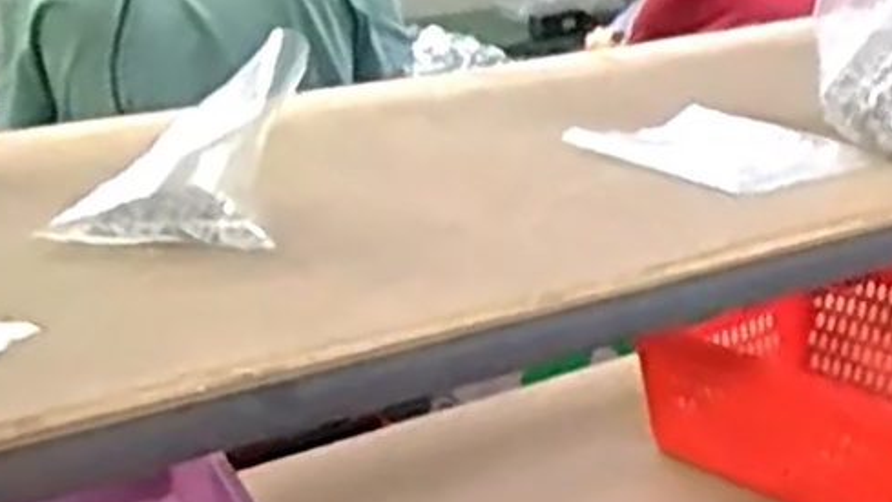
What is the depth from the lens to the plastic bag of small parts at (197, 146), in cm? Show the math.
Opposite edges: (56, 241), (300, 35)
Actual size parallel to the image plane ≈ 20.1 cm
Apparent size = √((300 - 56)² + (241 - 35)²) = 319 px
Focal length ≈ 1300 px
Distance from the camera = focal length × actual size / apparent size = 1300 × 20.1 / 319 = 81.9 cm
